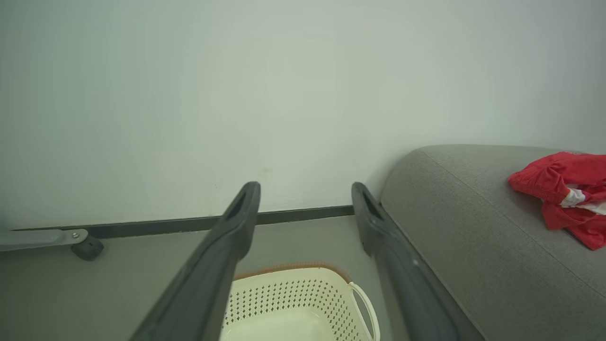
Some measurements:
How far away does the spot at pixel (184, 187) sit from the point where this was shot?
around 57.2 centimeters

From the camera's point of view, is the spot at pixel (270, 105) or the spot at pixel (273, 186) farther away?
the spot at pixel (273, 186)

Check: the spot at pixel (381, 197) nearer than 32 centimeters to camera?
no

